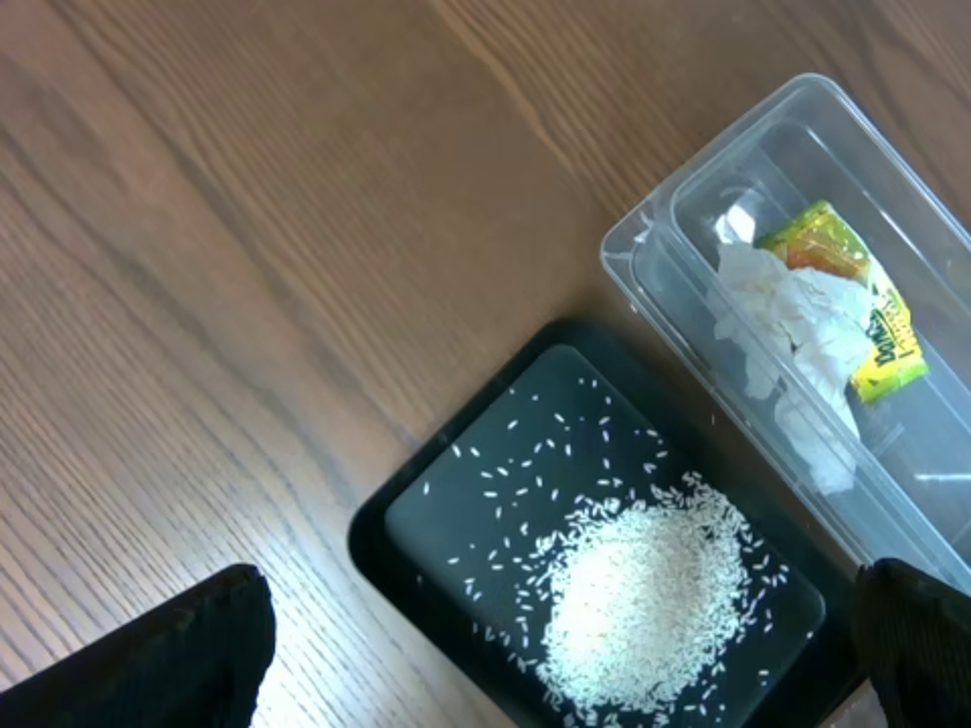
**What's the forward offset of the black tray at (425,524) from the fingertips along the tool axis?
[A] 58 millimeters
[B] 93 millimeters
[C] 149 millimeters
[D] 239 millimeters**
D

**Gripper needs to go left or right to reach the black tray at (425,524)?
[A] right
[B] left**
B

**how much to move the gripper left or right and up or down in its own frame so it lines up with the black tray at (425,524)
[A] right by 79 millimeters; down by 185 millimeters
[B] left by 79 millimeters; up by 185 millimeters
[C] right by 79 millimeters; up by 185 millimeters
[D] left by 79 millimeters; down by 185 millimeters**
D

